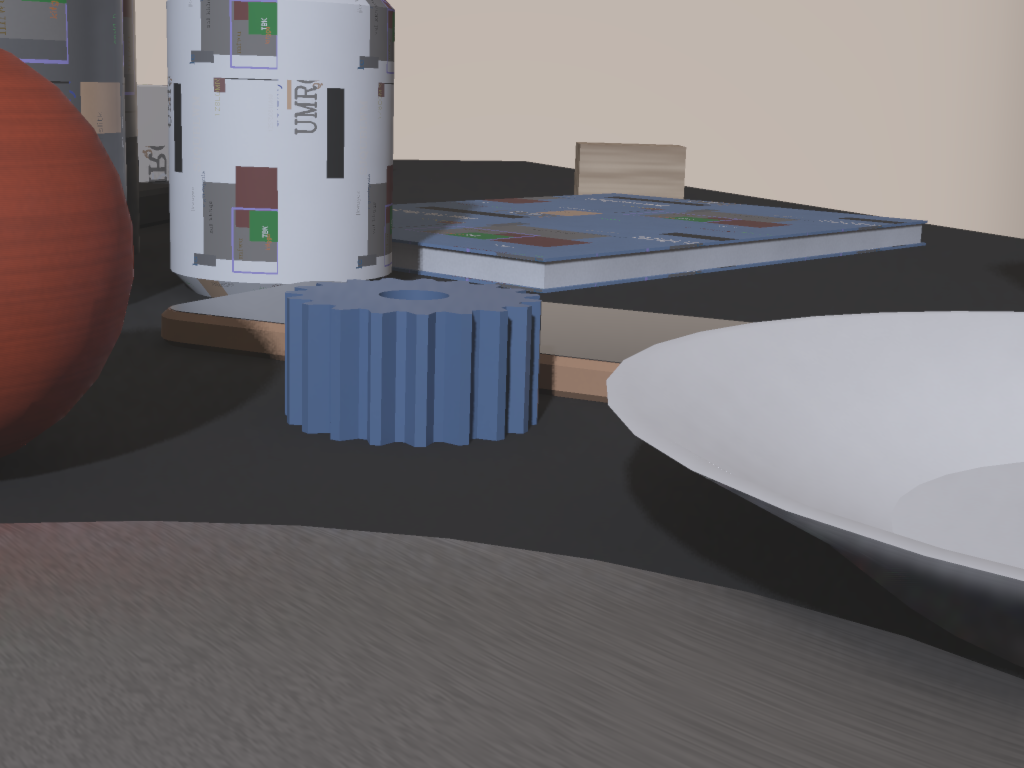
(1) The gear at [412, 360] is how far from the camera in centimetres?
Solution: Estimated at 24.2 cm.
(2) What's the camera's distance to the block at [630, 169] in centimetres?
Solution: Roughly 74.9 cm from the viewpoint.
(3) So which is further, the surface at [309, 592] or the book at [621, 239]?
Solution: The book at [621, 239] is farther.
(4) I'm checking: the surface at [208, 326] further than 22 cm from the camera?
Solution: yep
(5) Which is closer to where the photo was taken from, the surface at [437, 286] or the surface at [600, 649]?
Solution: The surface at [600, 649] sits closer.
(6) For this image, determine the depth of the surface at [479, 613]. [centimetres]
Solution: The depth is 13.2 cm.
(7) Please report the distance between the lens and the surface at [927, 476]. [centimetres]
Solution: 21.8 cm or so.
